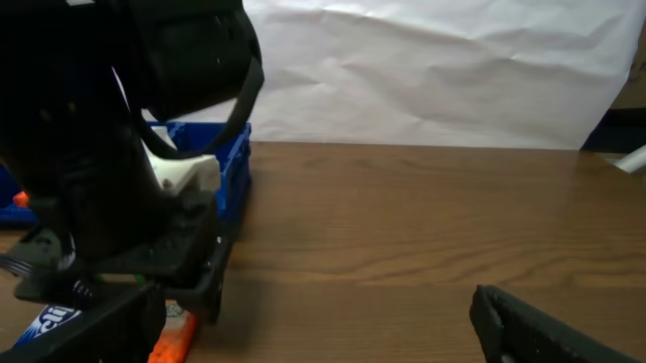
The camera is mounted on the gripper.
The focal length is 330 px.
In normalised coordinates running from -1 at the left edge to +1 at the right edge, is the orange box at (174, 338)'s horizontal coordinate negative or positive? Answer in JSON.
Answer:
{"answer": "negative"}
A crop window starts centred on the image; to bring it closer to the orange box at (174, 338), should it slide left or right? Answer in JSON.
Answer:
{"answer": "left"}
